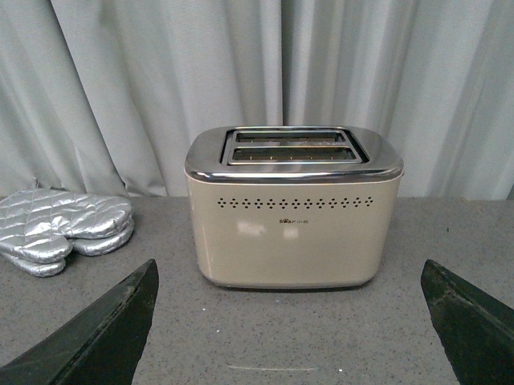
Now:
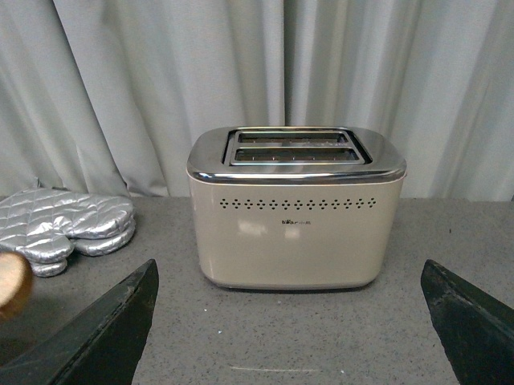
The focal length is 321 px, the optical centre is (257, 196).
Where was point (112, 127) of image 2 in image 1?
[110, 127]
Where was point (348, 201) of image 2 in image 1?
[346, 200]
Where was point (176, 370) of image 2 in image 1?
[174, 369]
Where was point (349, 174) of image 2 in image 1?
[346, 173]
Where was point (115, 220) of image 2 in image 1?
[113, 219]
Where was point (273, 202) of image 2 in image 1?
[270, 201]
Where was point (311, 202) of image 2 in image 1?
[308, 201]
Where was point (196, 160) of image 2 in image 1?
[193, 159]
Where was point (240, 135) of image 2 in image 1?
[238, 134]
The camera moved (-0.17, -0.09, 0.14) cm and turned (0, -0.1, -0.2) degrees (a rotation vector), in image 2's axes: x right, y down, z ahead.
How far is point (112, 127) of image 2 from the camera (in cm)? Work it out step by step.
Match in image 1: (110, 127)
Lens distortion: small
With the camera's turn undone = (110, 127) rotated by (0, 0.1, 0.2) degrees = (111, 127)
Disparity in x = 111 - 112 = -1 px, too small to triangulate
Depth ~ 54.2 cm
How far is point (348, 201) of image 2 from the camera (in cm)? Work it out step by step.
Match in image 1: (346, 200)
Lens distortion: small
With the camera's turn undone = (346, 200) rotated by (0, 0.1, 0.2) degrees = (347, 200)
Disparity in x = 347 - 348 = -1 px, too small to triangulate
Depth ~ 34.1 cm
